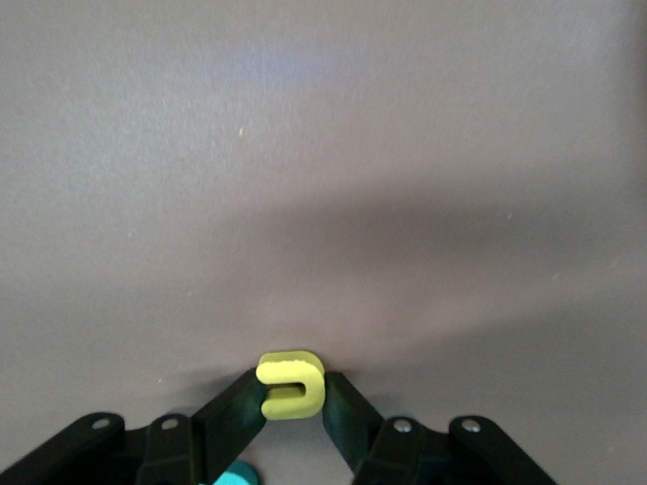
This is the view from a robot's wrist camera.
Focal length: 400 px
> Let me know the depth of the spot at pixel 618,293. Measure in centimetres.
That's 14.2 centimetres.
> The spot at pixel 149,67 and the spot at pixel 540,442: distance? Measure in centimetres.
Looks like 19.9 centimetres.
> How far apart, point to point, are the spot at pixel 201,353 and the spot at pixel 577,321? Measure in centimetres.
Roughly 14.0 centimetres.
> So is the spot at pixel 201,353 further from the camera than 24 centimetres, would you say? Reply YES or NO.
NO
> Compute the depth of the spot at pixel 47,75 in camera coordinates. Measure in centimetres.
It's 13.7 centimetres away.
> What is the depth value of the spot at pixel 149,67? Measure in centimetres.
The camera is 13.5 centimetres from the spot at pixel 149,67.
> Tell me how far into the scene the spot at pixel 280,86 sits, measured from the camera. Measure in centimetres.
Estimated at 13.5 centimetres.
